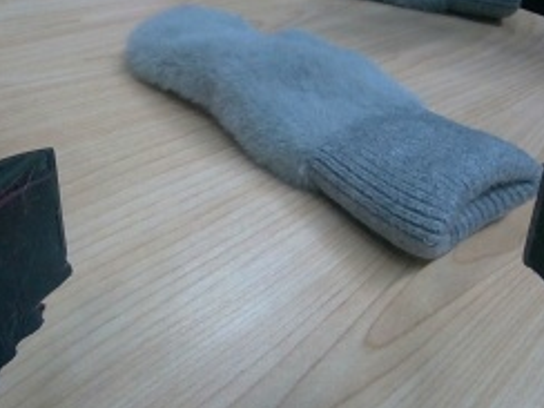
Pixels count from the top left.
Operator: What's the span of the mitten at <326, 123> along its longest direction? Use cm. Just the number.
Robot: 20.6
